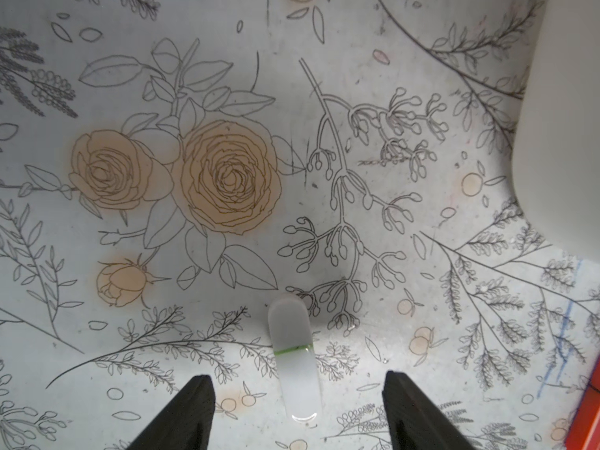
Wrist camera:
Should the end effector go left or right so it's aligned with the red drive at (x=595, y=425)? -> Right!
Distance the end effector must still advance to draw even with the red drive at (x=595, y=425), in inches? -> About 0.6 inches, forward only.
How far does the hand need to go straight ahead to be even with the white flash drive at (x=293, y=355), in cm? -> About 1.5 centimetres.
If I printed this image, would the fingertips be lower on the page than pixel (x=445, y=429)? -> No.
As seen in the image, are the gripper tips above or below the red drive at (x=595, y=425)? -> In the image, the gripper tips are above the red drive at (x=595, y=425).
